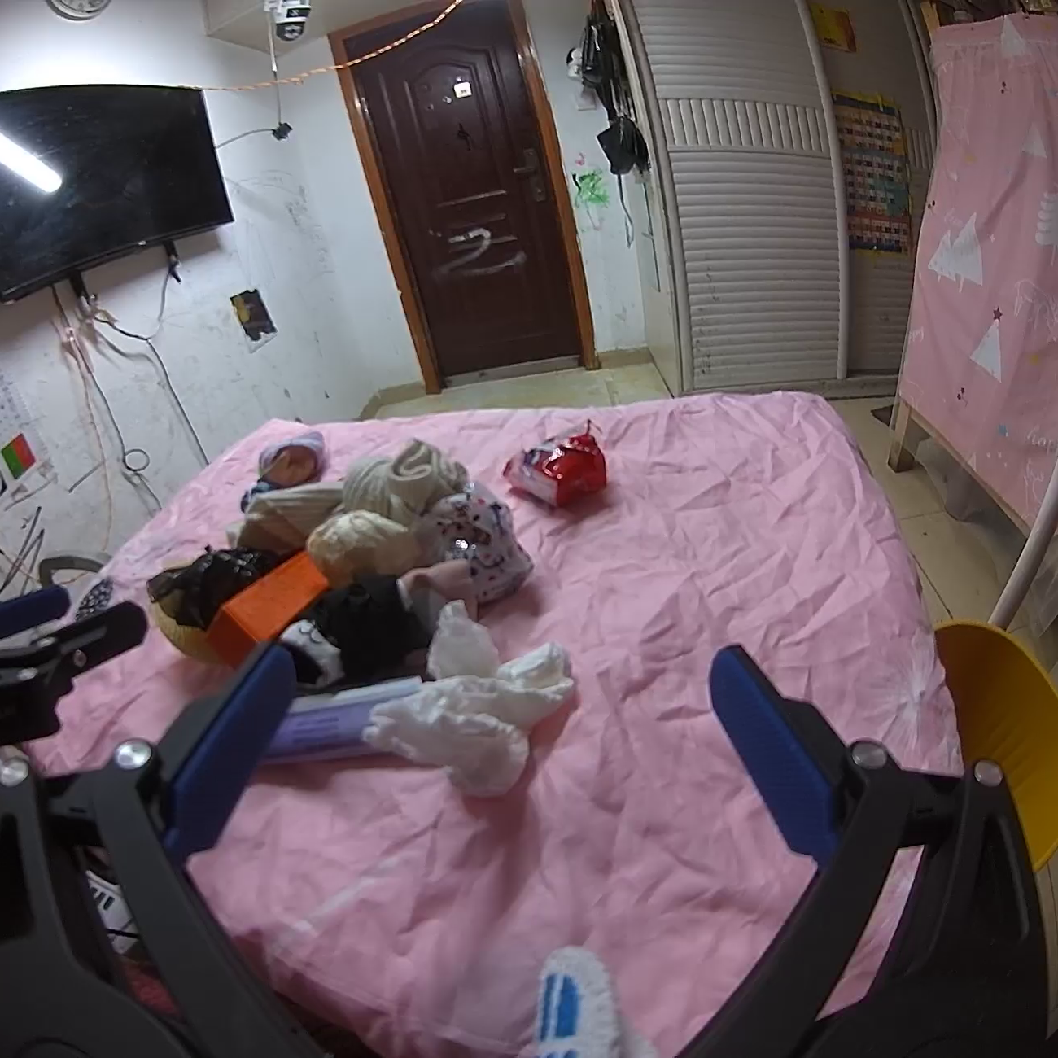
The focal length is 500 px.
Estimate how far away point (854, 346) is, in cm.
164.3
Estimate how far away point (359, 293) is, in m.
2.287
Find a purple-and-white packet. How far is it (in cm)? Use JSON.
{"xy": [328, 723], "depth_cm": 17.5}
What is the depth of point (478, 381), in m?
2.576
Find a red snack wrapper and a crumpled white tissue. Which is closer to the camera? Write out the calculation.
Red snack wrapper: at (561, 470), depth ≈ 27.8 cm
Crumpled white tissue: at (476, 719), depth ≈ 14.0 cm
Comparison: 14.0 < 27.8
Answer: crumpled white tissue
